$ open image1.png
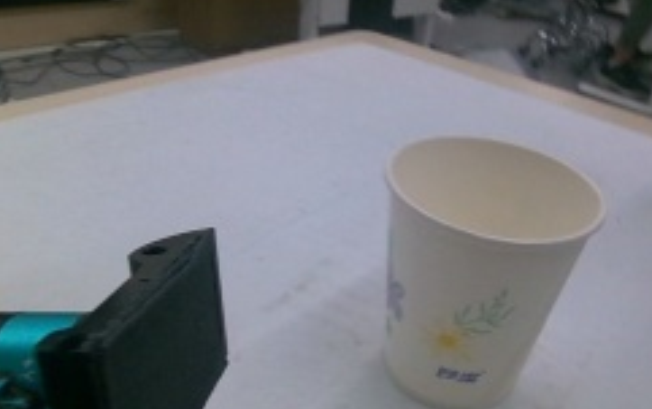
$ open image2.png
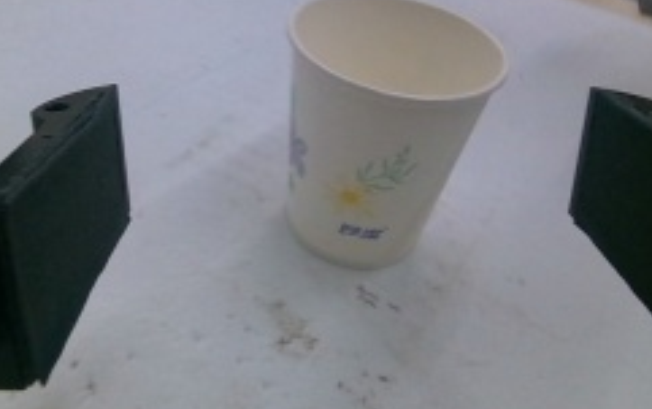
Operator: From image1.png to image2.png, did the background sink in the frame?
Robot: No.
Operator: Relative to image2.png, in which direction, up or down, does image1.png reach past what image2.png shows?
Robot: Up.
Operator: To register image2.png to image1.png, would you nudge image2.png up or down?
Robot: Down.
